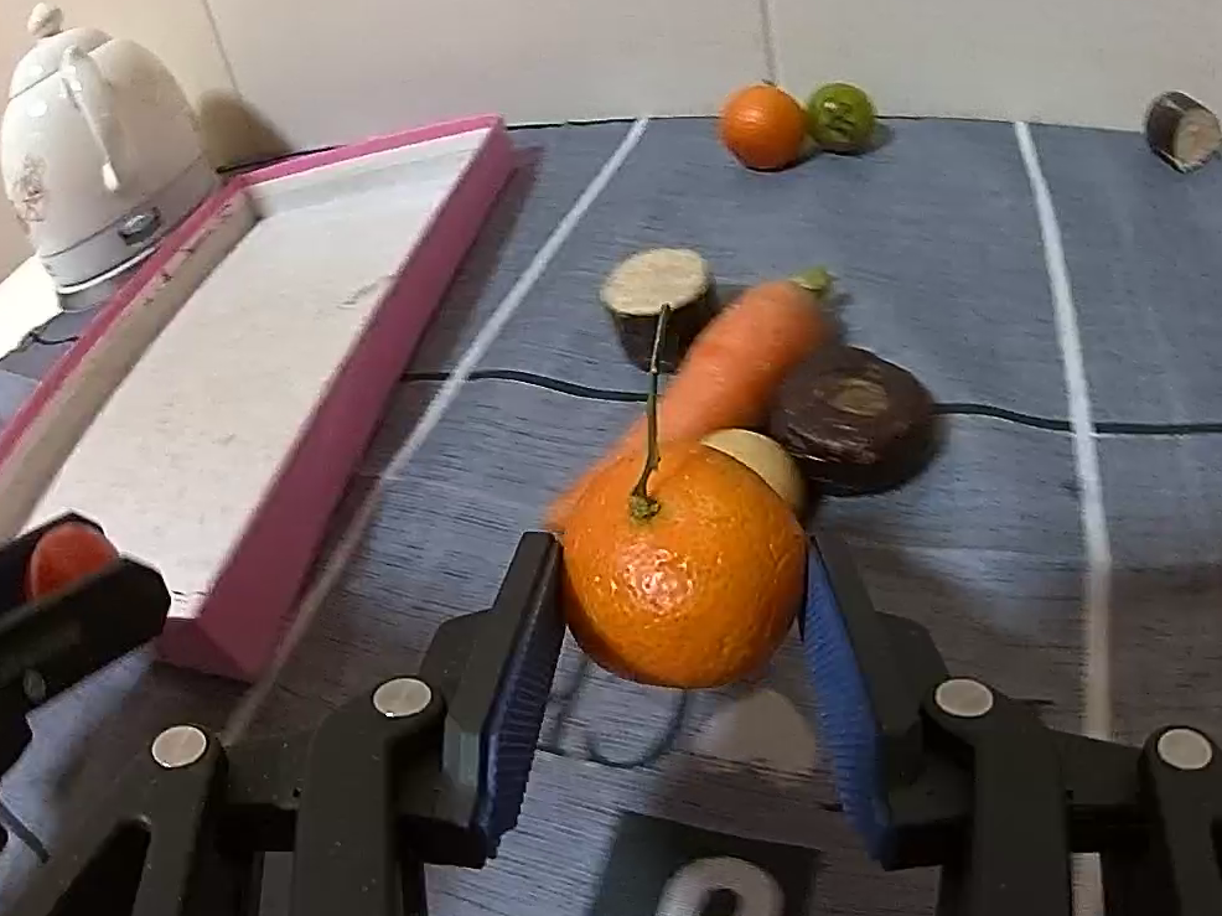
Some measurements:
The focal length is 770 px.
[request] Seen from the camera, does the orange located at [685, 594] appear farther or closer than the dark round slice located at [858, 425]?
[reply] closer
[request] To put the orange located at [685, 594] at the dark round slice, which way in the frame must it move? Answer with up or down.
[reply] up
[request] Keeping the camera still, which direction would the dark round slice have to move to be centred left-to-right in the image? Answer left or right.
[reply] left
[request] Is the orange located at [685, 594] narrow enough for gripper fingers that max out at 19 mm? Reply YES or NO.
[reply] NO
